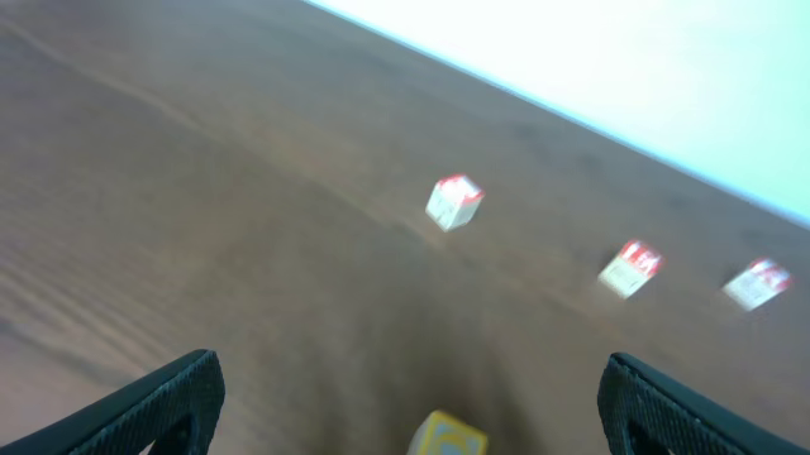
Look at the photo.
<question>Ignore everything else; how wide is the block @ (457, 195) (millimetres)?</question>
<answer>roughly 44mm</answer>
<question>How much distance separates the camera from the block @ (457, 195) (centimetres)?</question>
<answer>roughly 33.1cm</answer>
